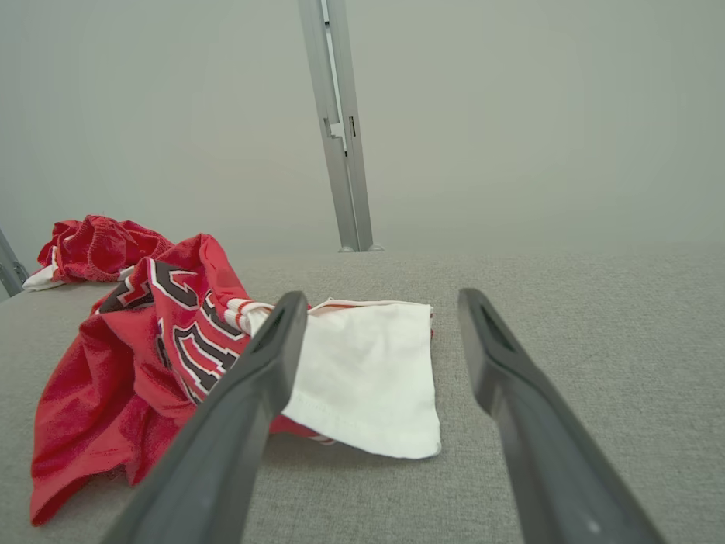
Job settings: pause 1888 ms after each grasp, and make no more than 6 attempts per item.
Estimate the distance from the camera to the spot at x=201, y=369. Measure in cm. roughly 21.4 cm
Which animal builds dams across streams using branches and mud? Beavers build dams across streams using branches and mud.
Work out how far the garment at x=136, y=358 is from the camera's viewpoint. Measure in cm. roughly 23.0 cm
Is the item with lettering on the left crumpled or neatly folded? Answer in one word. Crumpled
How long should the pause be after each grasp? 1888 ms
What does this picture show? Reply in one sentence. Two gripper fingers face a grey surface with crumpled red clothing, including a piece with black and white lettering, and a white piece of cloth.
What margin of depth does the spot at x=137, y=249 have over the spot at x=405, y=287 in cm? roughly 13.2 cm
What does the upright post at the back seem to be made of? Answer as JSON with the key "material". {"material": "metal"}
